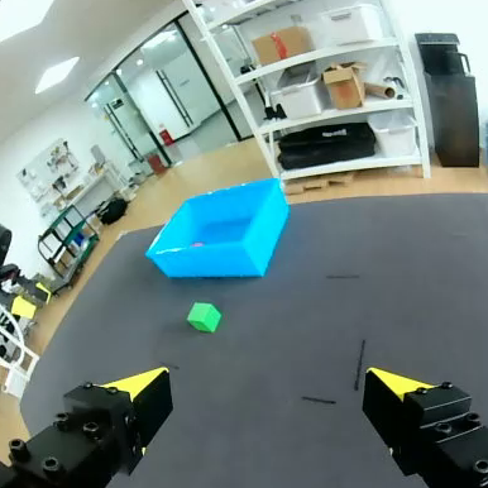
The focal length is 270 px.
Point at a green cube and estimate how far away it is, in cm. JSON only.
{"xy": [202, 317], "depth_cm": 35.3}
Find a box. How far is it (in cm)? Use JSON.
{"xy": [225, 250], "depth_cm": 37.1}
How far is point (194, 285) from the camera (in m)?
0.458
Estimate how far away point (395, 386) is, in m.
0.086
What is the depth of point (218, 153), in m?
3.391
